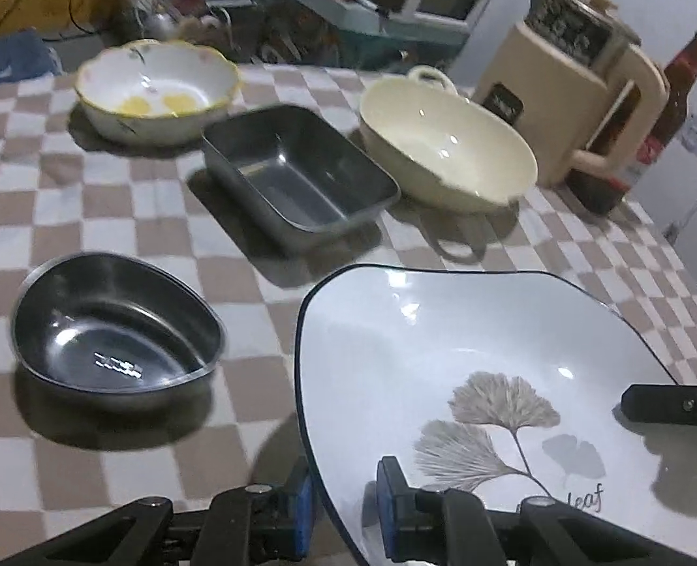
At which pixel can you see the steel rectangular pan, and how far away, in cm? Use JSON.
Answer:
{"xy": [297, 174], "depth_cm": 39.9}

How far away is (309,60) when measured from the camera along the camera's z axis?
826 mm

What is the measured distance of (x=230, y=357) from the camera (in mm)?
274

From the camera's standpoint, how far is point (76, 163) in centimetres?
33.8

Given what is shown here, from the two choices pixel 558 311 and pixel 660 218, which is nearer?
pixel 558 311

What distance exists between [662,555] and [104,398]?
0.217m

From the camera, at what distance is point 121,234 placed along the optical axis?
307 millimetres

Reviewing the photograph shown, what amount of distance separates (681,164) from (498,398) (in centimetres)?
67.6

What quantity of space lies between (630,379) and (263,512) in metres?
0.193

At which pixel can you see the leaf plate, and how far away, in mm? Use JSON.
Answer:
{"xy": [515, 374], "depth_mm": 205}

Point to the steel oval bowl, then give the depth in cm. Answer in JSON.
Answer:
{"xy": [115, 324], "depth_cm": 25.7}

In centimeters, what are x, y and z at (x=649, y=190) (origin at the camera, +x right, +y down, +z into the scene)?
(49.0, -17.1, 68.4)

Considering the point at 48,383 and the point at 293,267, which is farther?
the point at 293,267

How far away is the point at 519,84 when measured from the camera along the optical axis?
17.99 inches

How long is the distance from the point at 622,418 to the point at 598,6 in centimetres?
43.5

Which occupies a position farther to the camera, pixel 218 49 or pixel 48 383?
pixel 218 49

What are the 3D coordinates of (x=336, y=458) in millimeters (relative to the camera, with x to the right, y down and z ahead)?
(-4, 52, 140)

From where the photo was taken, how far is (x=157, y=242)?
1.024ft

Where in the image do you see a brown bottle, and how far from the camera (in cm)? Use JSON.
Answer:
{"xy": [676, 101], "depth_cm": 41.7}

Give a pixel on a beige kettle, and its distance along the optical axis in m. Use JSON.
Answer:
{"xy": [580, 87], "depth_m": 0.424}

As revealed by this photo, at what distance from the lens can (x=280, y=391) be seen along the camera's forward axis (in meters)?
0.269

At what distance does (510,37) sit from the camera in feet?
1.496

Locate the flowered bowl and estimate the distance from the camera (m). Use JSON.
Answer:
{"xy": [156, 90], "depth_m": 0.418}
